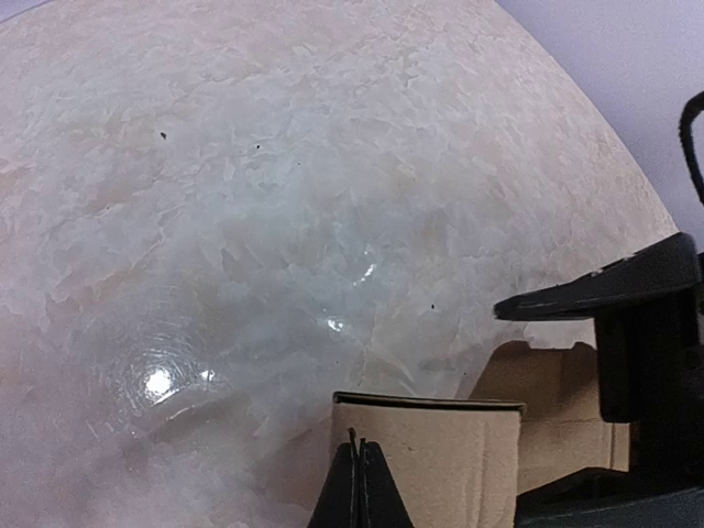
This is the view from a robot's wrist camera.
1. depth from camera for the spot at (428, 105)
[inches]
13 inches, roughly.
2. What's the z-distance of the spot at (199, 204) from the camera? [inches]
9 inches, roughly.
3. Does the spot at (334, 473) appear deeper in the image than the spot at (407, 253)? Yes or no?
No
